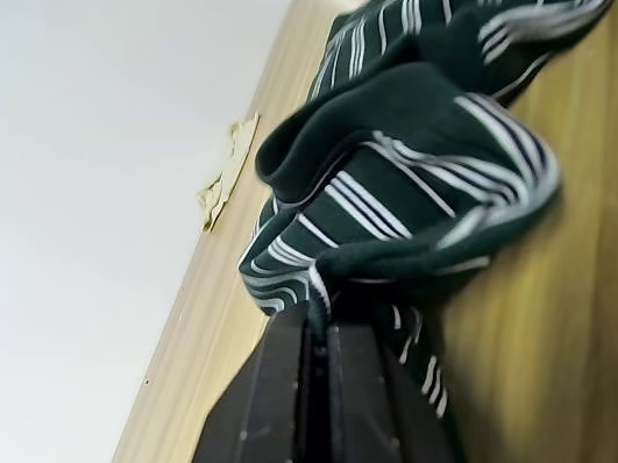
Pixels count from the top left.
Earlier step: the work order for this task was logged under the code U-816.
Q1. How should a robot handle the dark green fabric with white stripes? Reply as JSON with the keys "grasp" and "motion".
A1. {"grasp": "pinch a fold of the fabric firmly", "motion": "lift slowly so it does not slip or snag"}

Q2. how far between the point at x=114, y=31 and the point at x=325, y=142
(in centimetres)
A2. 73.5 cm

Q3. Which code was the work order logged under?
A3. U-816

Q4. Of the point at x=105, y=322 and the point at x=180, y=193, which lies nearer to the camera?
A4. The point at x=105, y=322

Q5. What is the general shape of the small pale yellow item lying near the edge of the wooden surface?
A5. A long, thin, uneven strip

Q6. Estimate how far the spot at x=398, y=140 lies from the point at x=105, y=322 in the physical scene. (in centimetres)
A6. 64.8 cm

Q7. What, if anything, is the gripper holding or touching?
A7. The gripper's dark jaws are at a fold of dark green fabric with white stripes.

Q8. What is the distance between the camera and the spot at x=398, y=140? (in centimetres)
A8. 11.4 cm

